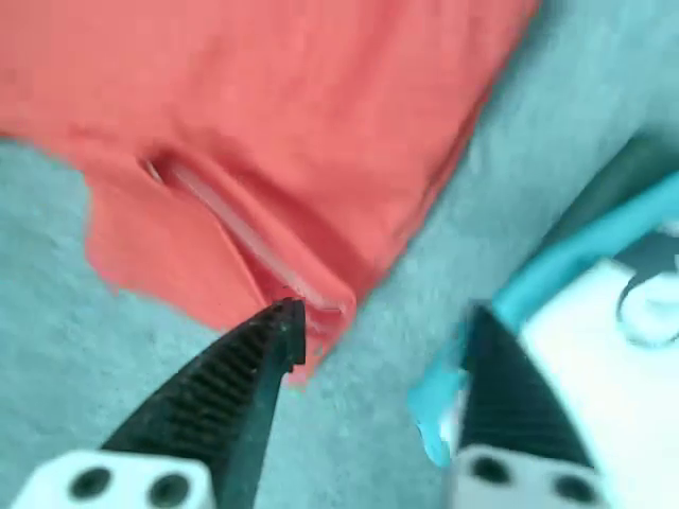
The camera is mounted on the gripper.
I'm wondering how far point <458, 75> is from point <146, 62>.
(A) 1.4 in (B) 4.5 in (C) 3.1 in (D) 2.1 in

(B) 4.5 in

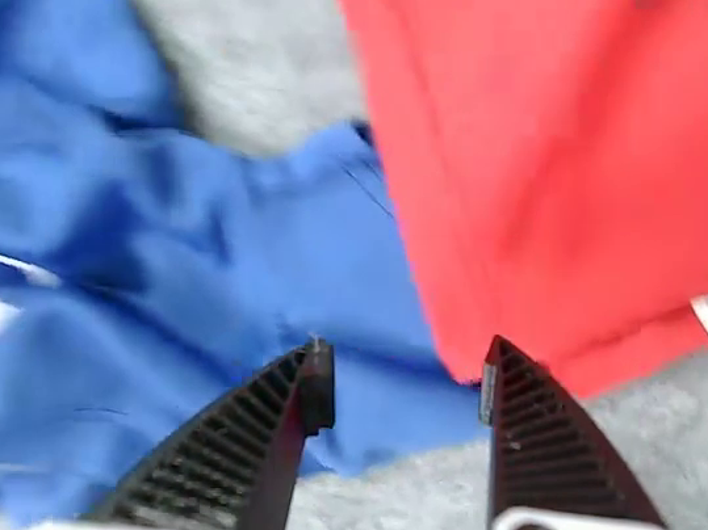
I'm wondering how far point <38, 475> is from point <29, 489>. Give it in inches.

0.4 in.

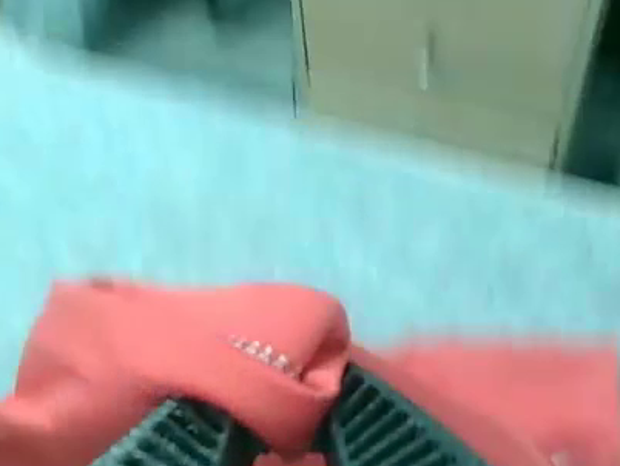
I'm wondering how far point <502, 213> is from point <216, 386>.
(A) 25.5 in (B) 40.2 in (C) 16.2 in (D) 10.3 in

(C) 16.2 in

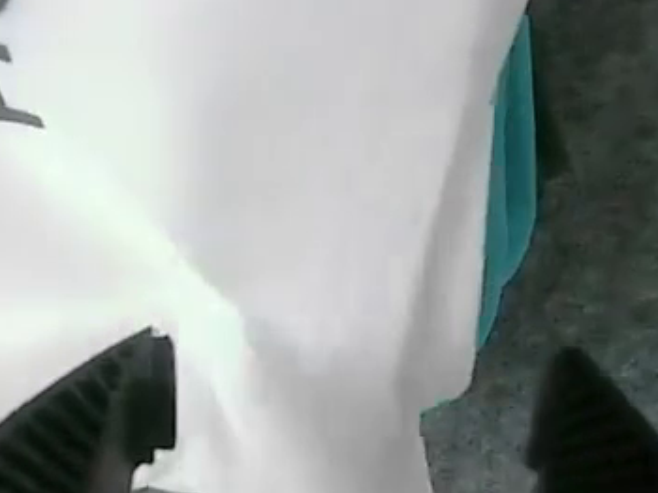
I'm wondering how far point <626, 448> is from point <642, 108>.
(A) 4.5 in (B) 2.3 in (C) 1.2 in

(A) 4.5 in

